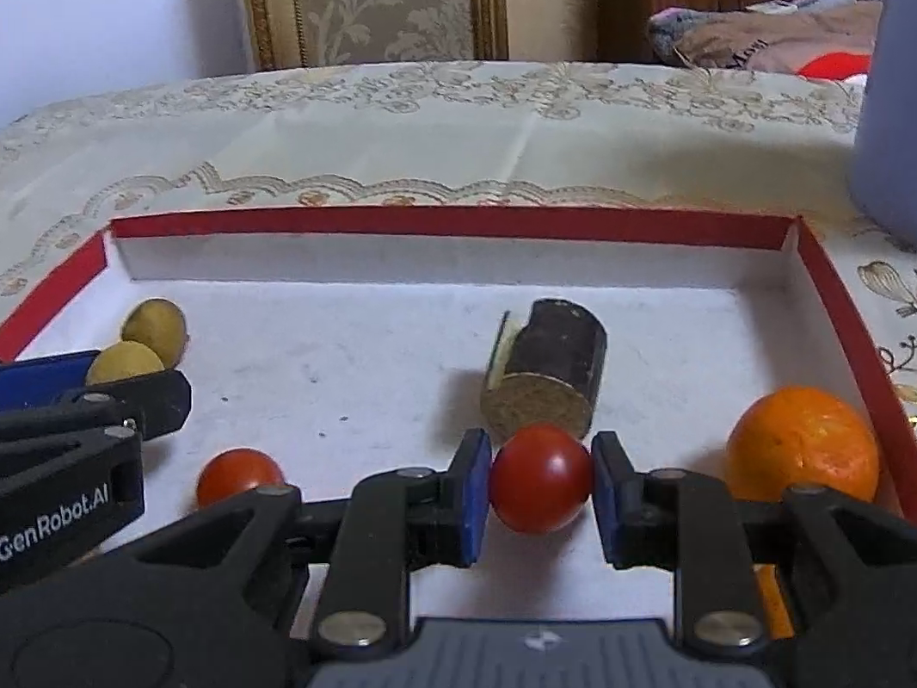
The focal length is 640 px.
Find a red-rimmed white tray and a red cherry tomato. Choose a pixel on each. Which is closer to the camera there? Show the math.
Red-rimmed white tray: pixel (341, 331), depth ≈ 24.2 cm
Red cherry tomato: pixel (541, 471), depth ≈ 12.9 cm
Compare the depths: 12.9 < 24.2
Answer: red cherry tomato
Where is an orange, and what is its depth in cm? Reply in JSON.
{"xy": [795, 436], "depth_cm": 15.2}
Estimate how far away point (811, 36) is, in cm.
98.7
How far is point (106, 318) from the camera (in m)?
0.25
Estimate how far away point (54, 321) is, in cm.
22.4
